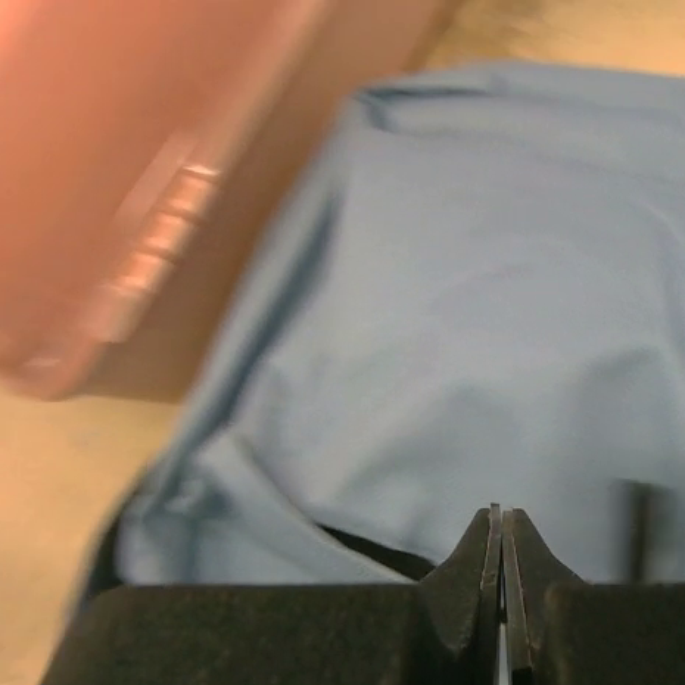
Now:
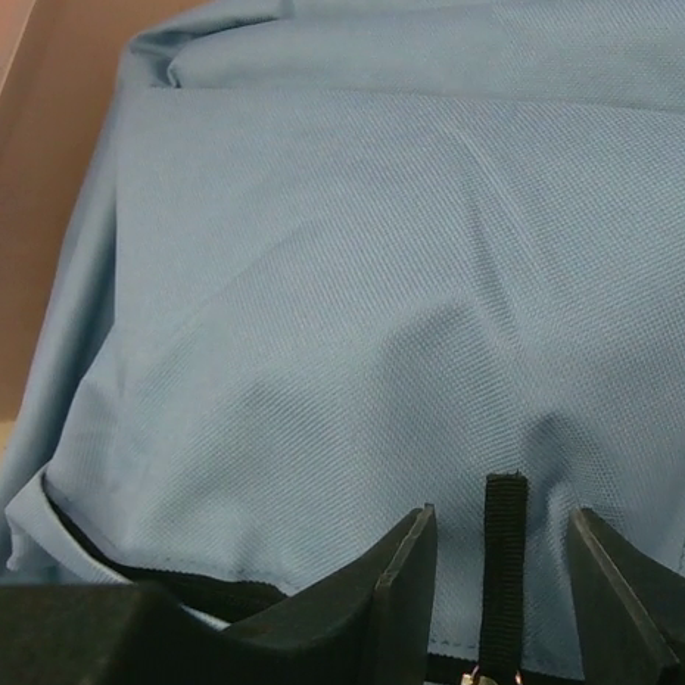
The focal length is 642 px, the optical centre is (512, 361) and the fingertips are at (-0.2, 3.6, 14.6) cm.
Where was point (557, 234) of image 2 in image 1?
out of view
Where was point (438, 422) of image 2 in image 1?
[617, 442]
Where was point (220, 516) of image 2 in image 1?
[401, 493]
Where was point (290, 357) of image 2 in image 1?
[492, 368]
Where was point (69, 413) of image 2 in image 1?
[256, 389]
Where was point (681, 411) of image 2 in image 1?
out of view
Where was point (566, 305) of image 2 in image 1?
out of view
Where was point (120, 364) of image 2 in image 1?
[317, 353]
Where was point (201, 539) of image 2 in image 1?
[380, 510]
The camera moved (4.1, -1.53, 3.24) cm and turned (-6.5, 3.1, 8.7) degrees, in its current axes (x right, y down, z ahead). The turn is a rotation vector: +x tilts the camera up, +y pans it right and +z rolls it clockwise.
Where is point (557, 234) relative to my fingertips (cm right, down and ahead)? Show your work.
In image 1: out of view, so can't triangulate
Depth by eye ~ 16.8 cm
Right of the camera = (x - centre x) * depth / focal length = (557 - 512) * 16.8 / 642 = 1.2 cm
Down from the camera = (y - centre y) * depth / focal length = (234 - 361) * 16.8 / 642 = -3.3 cm
Offset = (right, down, depth) - fingertips = (1.2, -3.3, 16.8) - (-0.2, 3.6, 14.6) = (1.4, -6.9, 2.2) cm
Between the fingers? no
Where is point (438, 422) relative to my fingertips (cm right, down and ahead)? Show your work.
In image 1: (617, 442)
Lens distortion: small
Without the rotation = (617, 442) rotated by (6.5, -3.1, -8.7) degrees = (587, 355)
Parallax in x = 587 - 438 = 149 px
Pixels from centre = 587 - 512 = 75 px
Depth = (focal length * move right - pixels from centre * move ahead) / parallax = (642 * 4.1 - 75 * 3.24) / 149 = (2632.2 - 243) / 149 = 2389.2 / 149 = 16.0 cm
Right of the camera = (x - centre x) * depth / focal length = (438 - 512) * 16.0 / 642 = -1.8 cm
Down from the camera = (y - centre y) * depth / focal length = (422 - 361) * 16.0 / 642 = 1.5 cm
Offset = (right, down, depth) - fingertips = (-1.8, 1.5, 16.0) - (-0.2, 3.6, 14.6) = (-1.6, -2.1, 1.4) cm
Between the fingers? no
